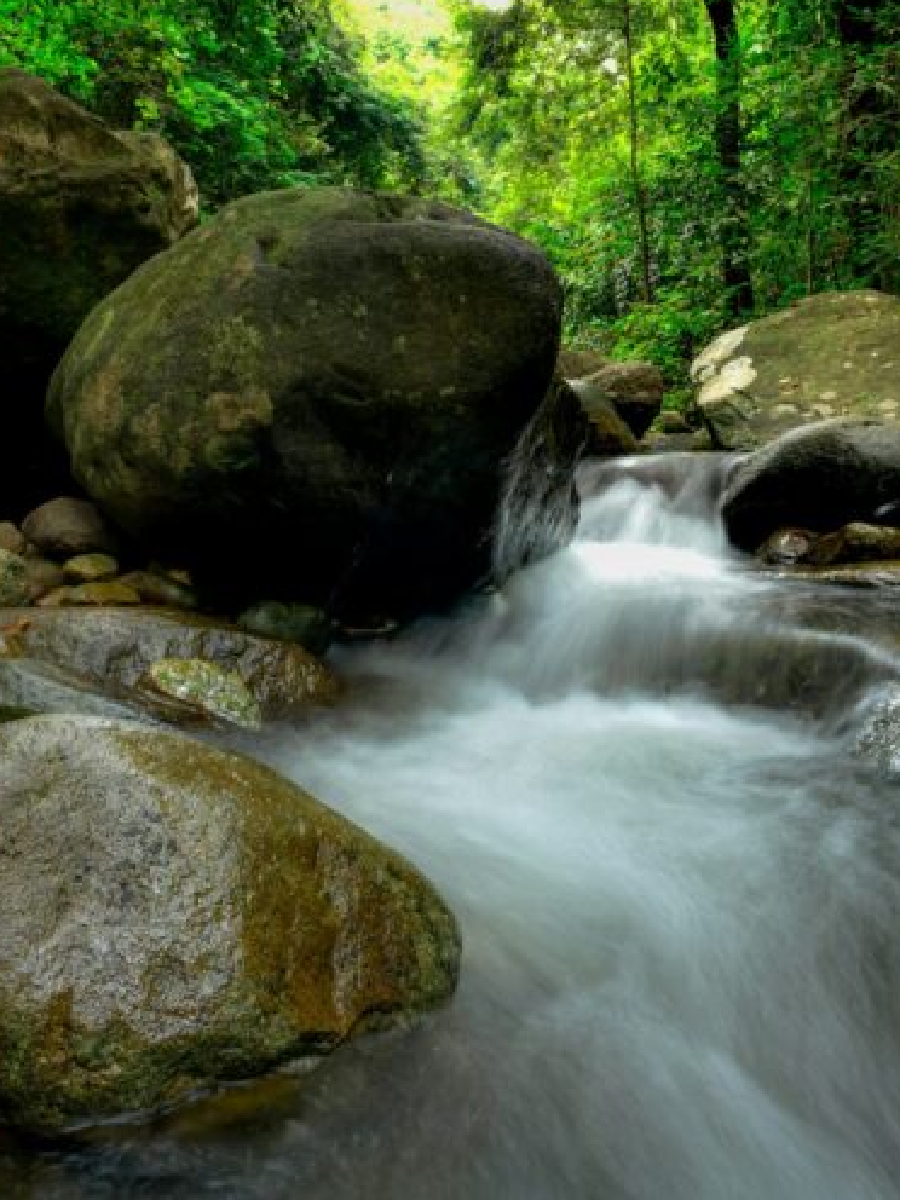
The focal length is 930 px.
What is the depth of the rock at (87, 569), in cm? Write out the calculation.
Edges: (62, 570), (119, 565)
Real size: about 30.1 cm
Apparent size = sqrt((119 - 62)^2 + (570 - 565)^2) = 57 px
Distance from the camera = focal length * real size / apparent size = 930 * 30.1 / 57 = 491.1 cm
